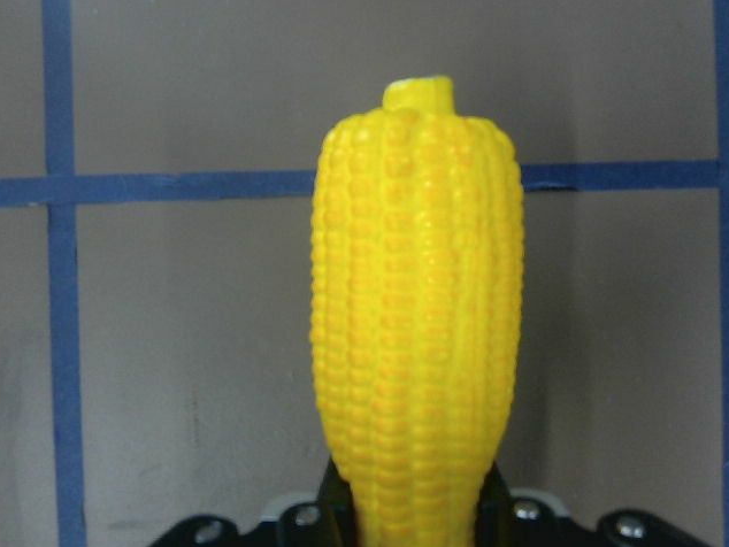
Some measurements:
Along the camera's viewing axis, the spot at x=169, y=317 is 0.187 m out.
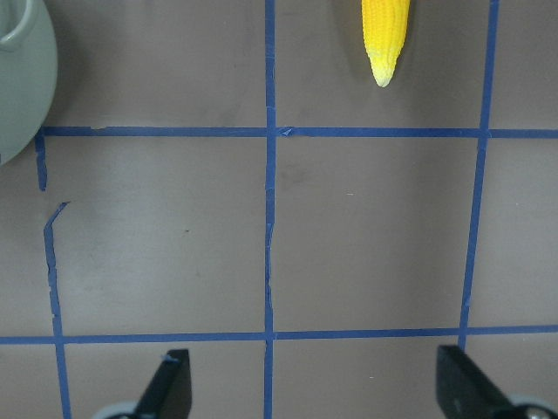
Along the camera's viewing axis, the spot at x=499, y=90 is 0.442 m out.
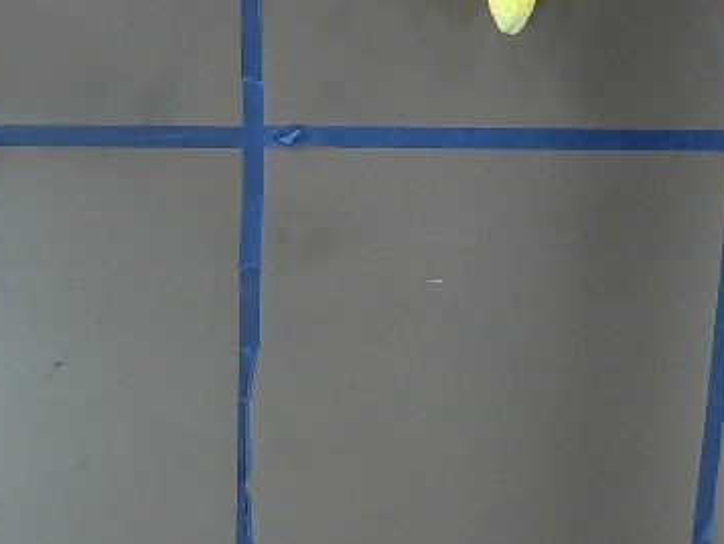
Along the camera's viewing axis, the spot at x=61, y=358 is 0.443 m out.
